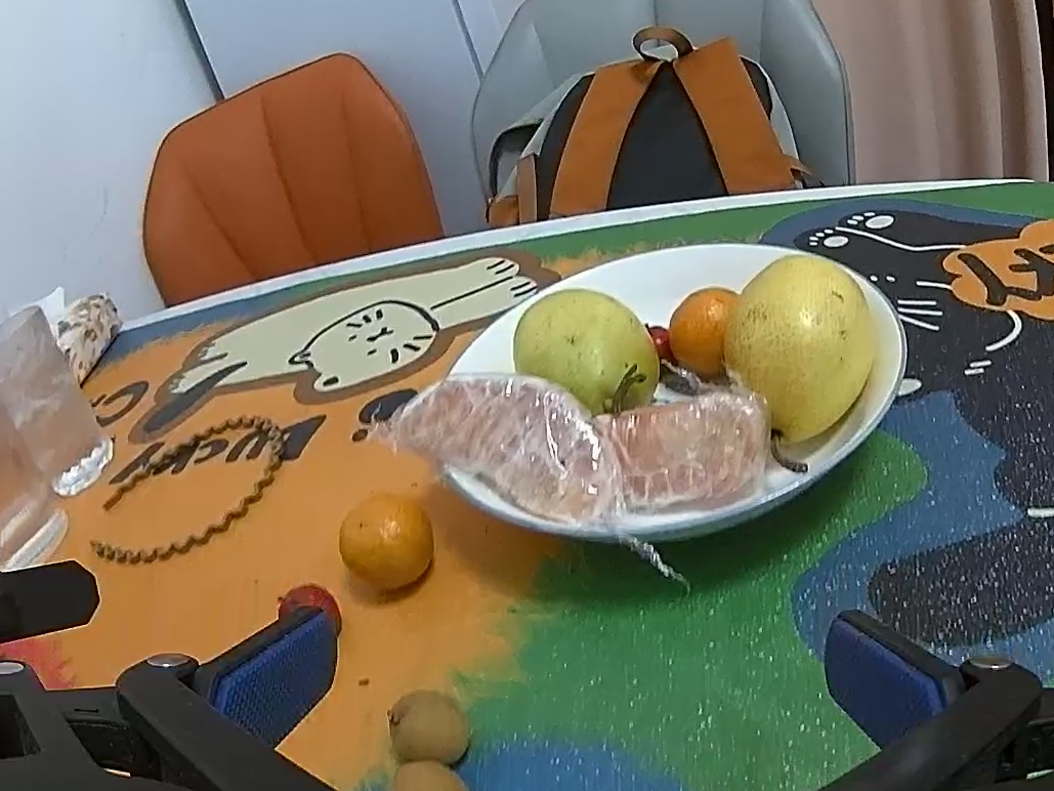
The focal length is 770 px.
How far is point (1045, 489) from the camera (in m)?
0.256
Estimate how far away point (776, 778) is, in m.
0.205
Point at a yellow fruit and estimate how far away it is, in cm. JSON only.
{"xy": [802, 349], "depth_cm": 27.5}
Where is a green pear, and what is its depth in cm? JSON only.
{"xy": [582, 344], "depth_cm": 31.1}
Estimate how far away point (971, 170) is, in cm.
141.3
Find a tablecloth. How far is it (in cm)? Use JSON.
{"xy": [761, 657], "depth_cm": 24.1}
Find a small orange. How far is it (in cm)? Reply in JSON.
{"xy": [702, 329], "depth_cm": 33.0}
